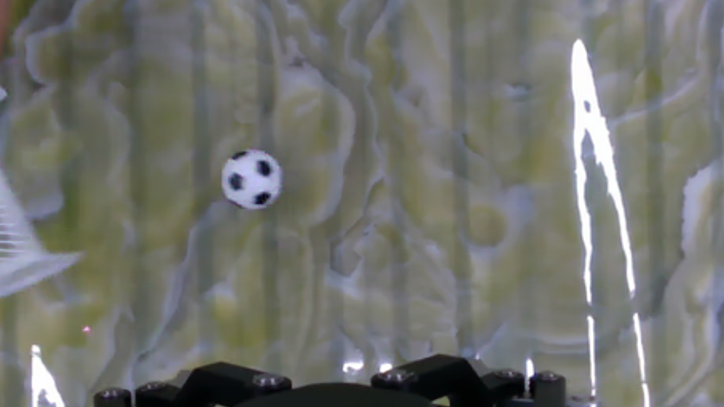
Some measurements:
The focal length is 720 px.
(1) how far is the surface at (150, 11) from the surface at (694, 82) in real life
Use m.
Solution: Around 0.338 m.
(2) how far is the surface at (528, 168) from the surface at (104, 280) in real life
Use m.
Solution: Around 0.272 m.
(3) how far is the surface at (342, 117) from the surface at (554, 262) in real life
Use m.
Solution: Around 0.160 m.
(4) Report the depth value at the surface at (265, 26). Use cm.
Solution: Around 43.9 cm.
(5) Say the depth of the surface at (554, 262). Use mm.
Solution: Around 454 mm.
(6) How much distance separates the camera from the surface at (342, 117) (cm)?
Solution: Around 44.4 cm.
